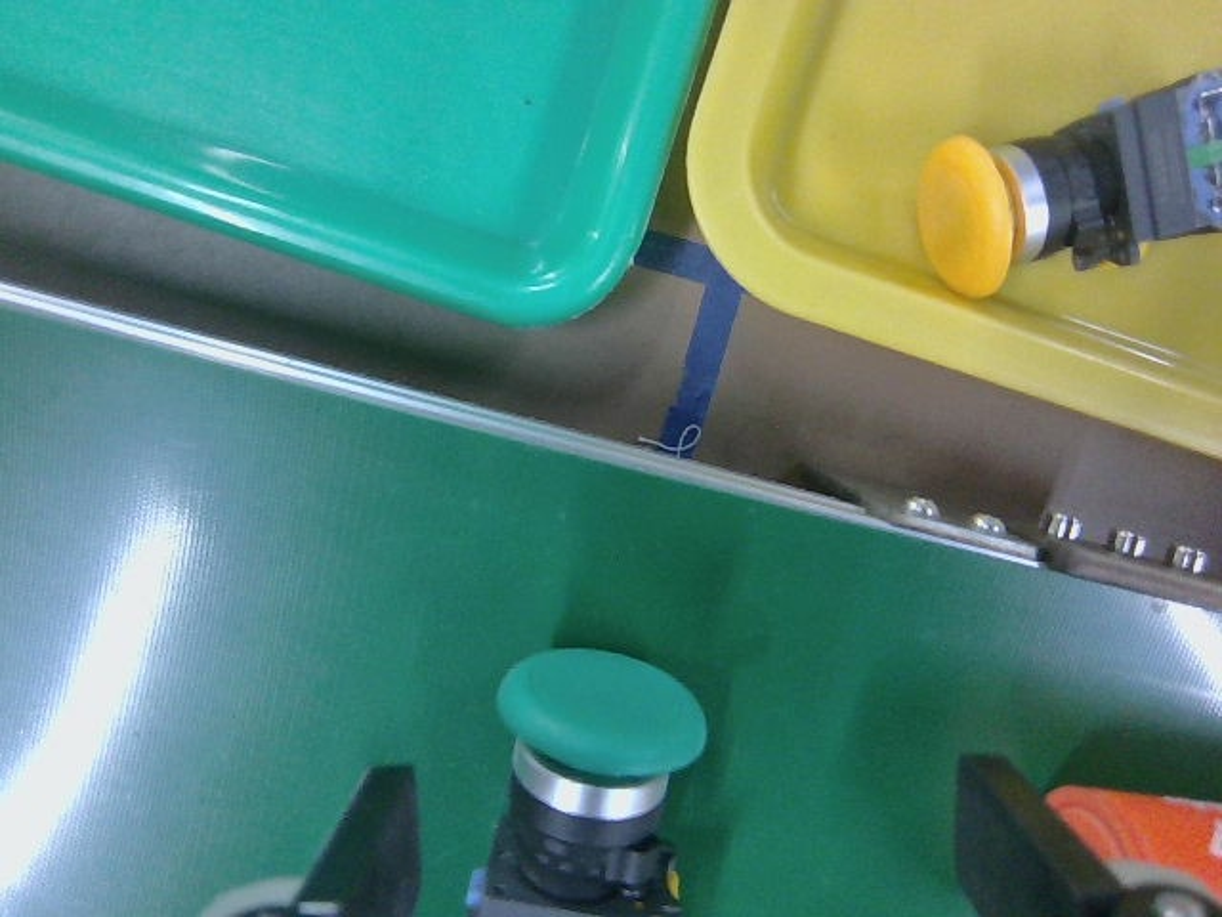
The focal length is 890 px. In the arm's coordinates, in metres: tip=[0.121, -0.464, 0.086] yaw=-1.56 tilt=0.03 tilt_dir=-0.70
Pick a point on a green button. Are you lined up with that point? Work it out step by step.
Green button: at (604, 715)
Going straight down, the gripper lands at: (680, 778)
Offset right in the image ≈ -0.013 m
Offset up in the image ≈ 0.012 m
Image right, in the arm's axes = (cos(yaw), sin(yaw)) = (cos(-1.56), sin(-1.56)) = (0.011, -1.000)
Image up, in the arm's axes = (-sin(yaw), cos(yaw)) = (1.000, 0.011)
Move = offset right · image right + offset up · image up = -0.013 · (0.011, -1.000) + 0.012 · (1.000, 0.011) = (0.012, 0.013) m
Goal = tip + move = (0.121, -0.464) + (0.012, 0.013) = (0.133, -0.451) m
Length of the move = √(0.012² + 0.013²) = 0.018 m
Lined up (within 0.02 m)? 0.018 < 0.02, so yes
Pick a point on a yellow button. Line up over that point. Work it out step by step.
Yellow button: at (965, 218)
Going straight down, the gripper lands at: (680, 778)
Offset right in the image ≈ 0.074 m
Offset up in the image ≈ 0.107 m
Image right, in the arm's axes = (cos(yaw), sin(yaw)) = (cos(-1.56), sin(-1.56)) = (0.011, -1.000)
Image up, in the arm's axes = (-sin(yaw), cos(yaw)) = (1.000, 0.011)
Move = offset right · image right + offset up · image up = 0.074 · (0.011, -1.000) + 0.107 · (1.000, 0.011) = (0.108, -0.073) m
Goal = tip + move = (0.121, -0.464) + (0.108, -0.073) = (0.229, -0.537) m
Length of the move = √(0.108² + (-0.073)²) = 0.130 m
Lined up already (within 0.02 m)? 0.130 ≥ 0.02, so no
